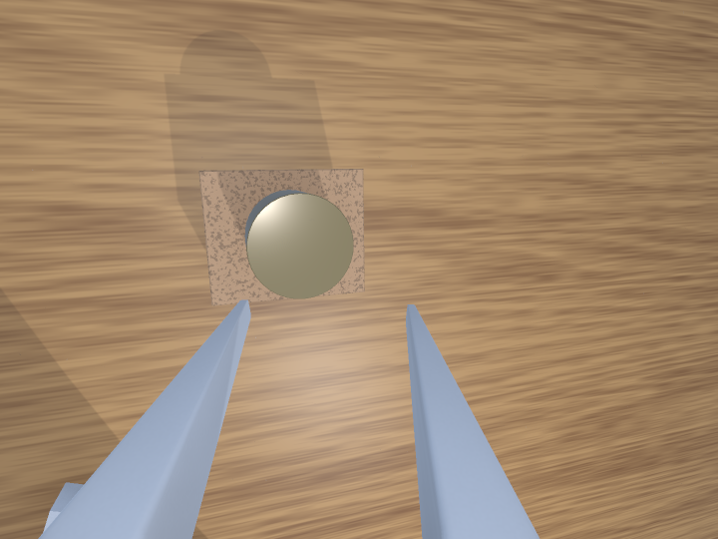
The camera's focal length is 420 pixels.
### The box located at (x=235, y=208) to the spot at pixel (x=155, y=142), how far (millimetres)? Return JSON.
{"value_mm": 120}

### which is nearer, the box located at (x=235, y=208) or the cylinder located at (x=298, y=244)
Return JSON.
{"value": "cylinder"}

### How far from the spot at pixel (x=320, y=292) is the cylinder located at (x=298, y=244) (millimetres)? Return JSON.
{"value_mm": 30}

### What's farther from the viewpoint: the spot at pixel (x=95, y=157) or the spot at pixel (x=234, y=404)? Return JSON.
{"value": "spot at pixel (x=234, y=404)"}

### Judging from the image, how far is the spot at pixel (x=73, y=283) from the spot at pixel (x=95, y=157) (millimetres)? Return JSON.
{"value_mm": 101}

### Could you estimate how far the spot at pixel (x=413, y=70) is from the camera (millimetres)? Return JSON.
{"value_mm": 369}

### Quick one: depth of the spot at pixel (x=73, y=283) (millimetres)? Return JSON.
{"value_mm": 332}

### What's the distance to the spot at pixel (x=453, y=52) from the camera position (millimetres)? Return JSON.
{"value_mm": 375}

